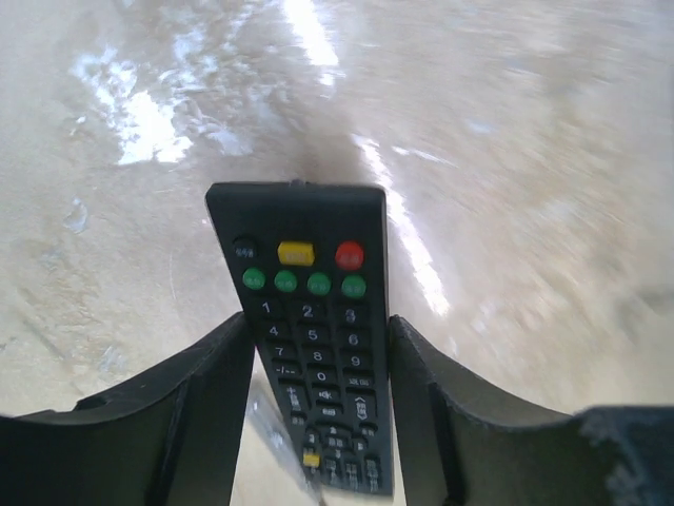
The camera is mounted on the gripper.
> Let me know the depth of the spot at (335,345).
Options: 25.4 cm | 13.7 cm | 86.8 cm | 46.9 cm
13.7 cm
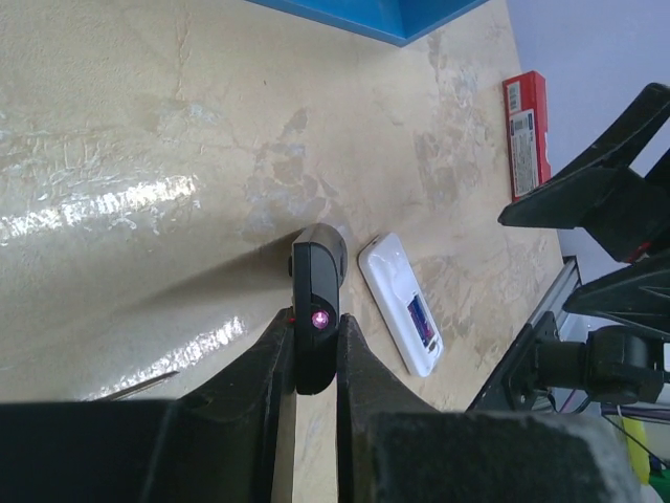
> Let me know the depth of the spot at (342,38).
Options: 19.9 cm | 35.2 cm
35.2 cm
